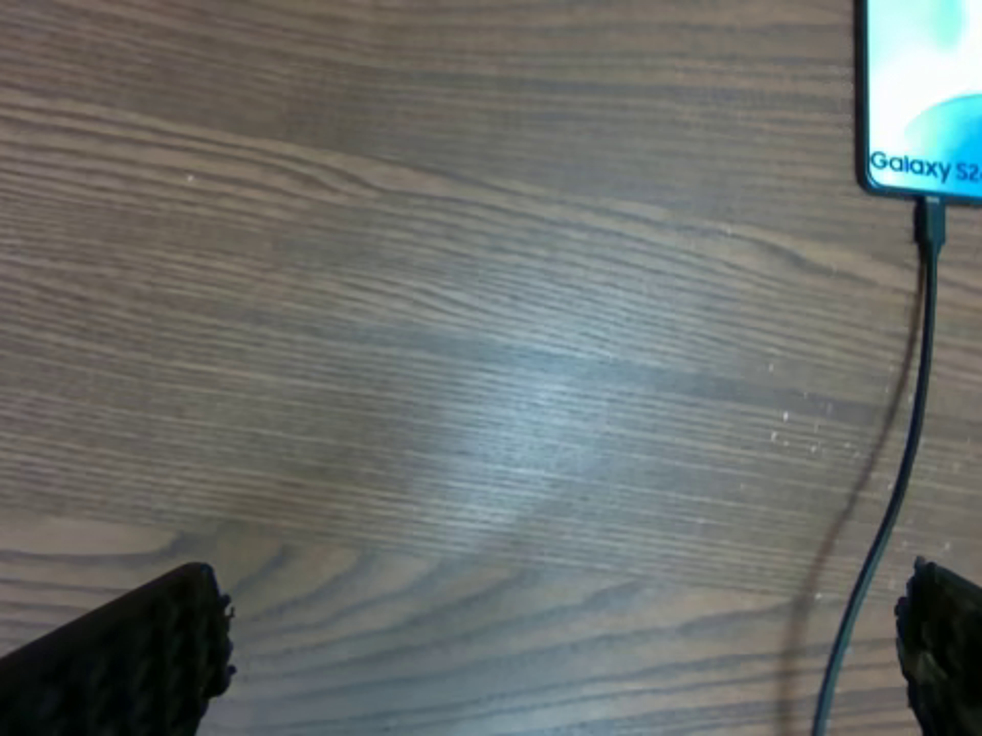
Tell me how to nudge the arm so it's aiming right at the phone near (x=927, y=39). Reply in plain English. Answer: Before approaching the phone, the arm must first move 18.9 cm right and 7.5 cm up.
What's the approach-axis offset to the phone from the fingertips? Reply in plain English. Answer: Ignoring sideways offset, the phone is ahead of the fingertips along the gripper's pointing direction by 29.4 cm.
